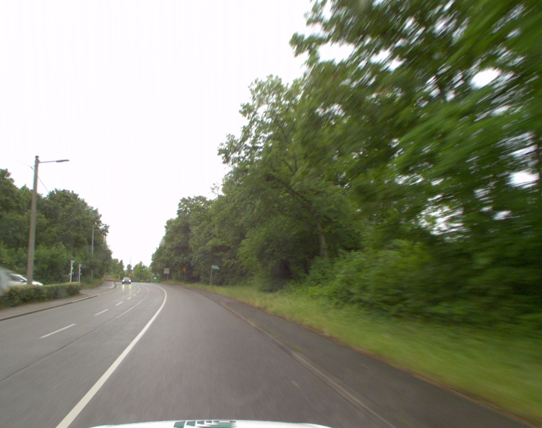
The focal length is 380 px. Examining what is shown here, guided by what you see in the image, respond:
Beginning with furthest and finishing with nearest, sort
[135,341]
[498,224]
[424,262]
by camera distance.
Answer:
[424,262], [498,224], [135,341]

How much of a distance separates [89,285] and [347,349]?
149 feet

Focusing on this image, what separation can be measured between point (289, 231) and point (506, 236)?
1878 centimetres

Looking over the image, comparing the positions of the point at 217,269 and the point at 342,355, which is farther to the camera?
the point at 217,269

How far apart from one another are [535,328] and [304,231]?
694 inches

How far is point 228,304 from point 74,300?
11.1 metres

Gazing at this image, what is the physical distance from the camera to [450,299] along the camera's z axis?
33.7ft

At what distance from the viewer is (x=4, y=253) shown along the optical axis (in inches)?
1264

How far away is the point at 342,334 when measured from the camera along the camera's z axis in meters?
8.62

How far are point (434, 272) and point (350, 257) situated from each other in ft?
34.1

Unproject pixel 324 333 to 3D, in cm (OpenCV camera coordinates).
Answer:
(127, 294, 950)

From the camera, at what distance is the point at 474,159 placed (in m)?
5.94

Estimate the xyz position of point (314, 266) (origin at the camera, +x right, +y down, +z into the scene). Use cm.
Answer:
(227, 296, 2191)

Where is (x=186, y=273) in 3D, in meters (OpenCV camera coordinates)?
(-16.79, 11.36, 72.82)

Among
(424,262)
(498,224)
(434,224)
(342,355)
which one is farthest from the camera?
(434,224)

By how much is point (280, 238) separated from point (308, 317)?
43.3 feet

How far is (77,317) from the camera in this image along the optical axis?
1366cm

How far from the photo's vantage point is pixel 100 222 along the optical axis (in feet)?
235

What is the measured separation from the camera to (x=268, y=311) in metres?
15.4

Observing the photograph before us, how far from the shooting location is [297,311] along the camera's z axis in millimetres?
12710

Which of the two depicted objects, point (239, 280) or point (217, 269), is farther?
point (217, 269)

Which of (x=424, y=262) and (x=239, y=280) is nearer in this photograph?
(x=424, y=262)

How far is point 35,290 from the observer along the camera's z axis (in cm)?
1897
